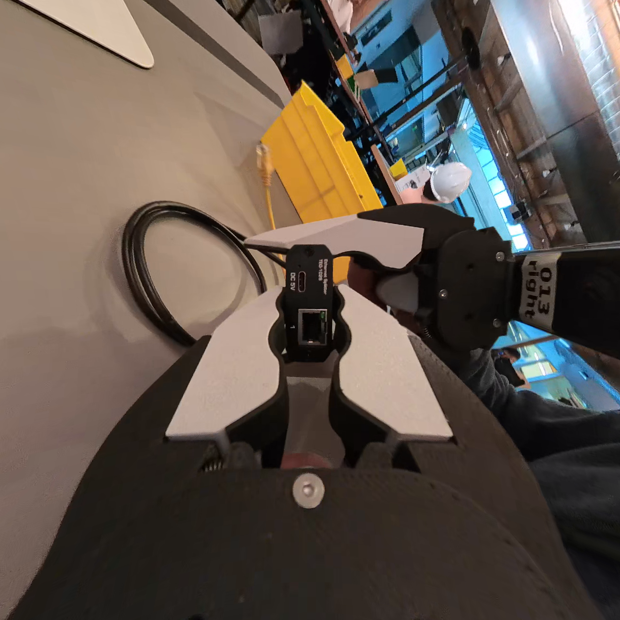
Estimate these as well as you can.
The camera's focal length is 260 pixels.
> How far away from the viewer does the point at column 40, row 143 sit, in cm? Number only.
15.9
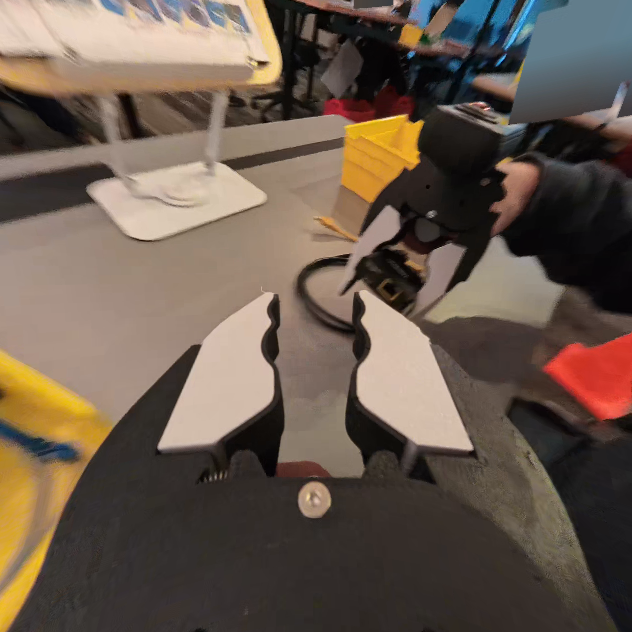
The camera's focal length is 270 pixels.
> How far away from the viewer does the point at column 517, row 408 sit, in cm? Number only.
33.7
